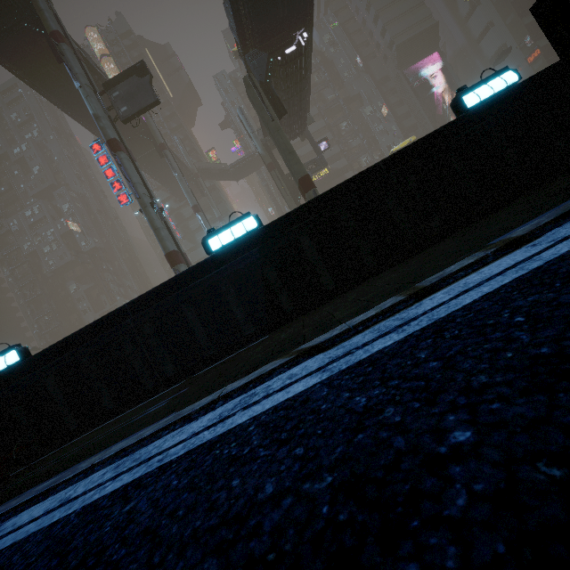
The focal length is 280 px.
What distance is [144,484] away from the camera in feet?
4.61

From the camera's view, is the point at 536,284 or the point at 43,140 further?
the point at 43,140

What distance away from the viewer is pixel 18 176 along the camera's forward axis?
65.8m

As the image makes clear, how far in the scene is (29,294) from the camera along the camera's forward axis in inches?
2457

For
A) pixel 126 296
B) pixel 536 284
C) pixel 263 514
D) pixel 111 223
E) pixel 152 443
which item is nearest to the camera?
pixel 263 514

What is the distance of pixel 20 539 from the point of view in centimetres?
161

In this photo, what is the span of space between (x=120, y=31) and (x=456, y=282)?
89.5 m

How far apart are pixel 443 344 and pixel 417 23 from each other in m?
78.0

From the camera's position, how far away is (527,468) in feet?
1.67

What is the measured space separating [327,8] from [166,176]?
54.5 m

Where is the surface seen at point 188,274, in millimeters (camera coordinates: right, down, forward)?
(-2013, -213, 5938)

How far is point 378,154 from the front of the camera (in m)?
59.2

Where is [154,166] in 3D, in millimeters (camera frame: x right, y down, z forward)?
(-20845, -18995, 45531)

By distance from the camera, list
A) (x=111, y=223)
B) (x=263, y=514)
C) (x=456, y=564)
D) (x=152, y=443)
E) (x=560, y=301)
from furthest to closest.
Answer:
(x=111, y=223), (x=152, y=443), (x=560, y=301), (x=263, y=514), (x=456, y=564)

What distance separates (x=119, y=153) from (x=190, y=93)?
62.3 meters

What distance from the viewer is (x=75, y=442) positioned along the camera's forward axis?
5367mm

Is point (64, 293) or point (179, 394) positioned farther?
point (64, 293)

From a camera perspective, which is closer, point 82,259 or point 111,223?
point 82,259

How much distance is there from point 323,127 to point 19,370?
6258 cm

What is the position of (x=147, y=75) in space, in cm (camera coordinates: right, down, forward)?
(-1027, -1565, 2127)

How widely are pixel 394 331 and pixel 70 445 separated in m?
6.30

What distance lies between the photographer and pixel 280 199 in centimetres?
6003

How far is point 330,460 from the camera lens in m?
0.83
